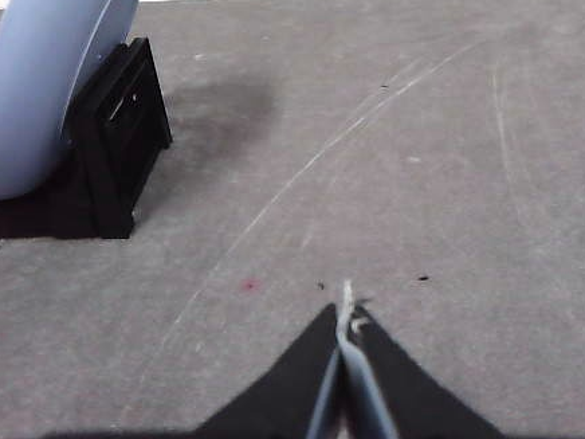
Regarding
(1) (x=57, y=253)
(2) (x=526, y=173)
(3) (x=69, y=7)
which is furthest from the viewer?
(2) (x=526, y=173)

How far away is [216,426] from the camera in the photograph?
0.08 m

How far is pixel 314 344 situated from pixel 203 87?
45.3 centimetres

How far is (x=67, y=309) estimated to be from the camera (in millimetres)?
315

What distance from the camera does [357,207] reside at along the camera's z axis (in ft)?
1.21

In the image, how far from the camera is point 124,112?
0.37 metres

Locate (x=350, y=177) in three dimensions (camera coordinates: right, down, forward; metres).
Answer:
(0.038, -0.027, 0.396)

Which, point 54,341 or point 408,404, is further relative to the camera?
point 54,341

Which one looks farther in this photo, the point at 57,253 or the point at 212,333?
the point at 57,253

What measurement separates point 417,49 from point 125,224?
1.133 ft

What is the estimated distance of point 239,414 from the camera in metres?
0.09

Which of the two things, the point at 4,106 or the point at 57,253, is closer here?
the point at 4,106

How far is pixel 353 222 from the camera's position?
35.7cm

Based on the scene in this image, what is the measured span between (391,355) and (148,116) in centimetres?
34.1

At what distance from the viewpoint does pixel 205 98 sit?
51.3 cm

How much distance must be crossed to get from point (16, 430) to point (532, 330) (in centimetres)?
22.5

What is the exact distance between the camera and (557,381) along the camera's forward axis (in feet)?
0.83

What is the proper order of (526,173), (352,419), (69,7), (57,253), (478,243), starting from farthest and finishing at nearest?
(526,173)
(57,253)
(478,243)
(69,7)
(352,419)

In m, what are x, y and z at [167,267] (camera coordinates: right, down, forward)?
(-0.068, 0.026, 0.337)

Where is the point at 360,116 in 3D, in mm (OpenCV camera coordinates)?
(53, -81, 468)

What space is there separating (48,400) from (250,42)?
0.43 meters

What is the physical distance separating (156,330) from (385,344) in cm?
20.9

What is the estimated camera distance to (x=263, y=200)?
382 mm
